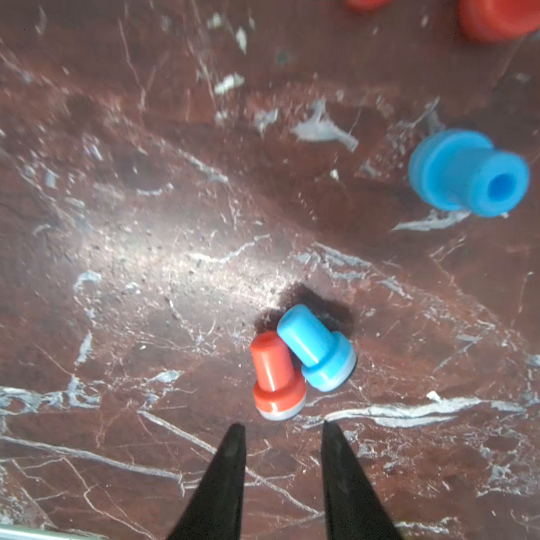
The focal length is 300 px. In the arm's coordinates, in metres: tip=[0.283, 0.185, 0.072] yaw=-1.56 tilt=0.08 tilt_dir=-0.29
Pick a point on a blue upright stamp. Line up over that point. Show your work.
Blue upright stamp: at (465, 173)
Going straight down, the gripper lands at: (282, 339)
Error right in the picture ≈ 0.057 m
Error up in the picture ≈ 0.072 m
Picture right, in the arm's axes = (cos(yaw), sin(yaw)) = (cos(-1.56), sin(-1.56)) = (0.011, -1.000)
Picture up, in the arm's axes = (-sin(yaw), cos(yaw)) = (1.000, 0.011)
Move = error right * picture right + error up * picture up = 0.057 * (0.011, -1.000) + 0.072 * (1.000, 0.011) = (0.073, -0.056) m
New position = tip + move = (0.283, 0.185) + (0.073, -0.056) = (0.356, 0.129) m
Distance to move = sqrt(0.073^2 + (-0.056)^2) = 0.092 m
Lined up before the move (within 0.02 m)? 0.092 >= 0.02, so no
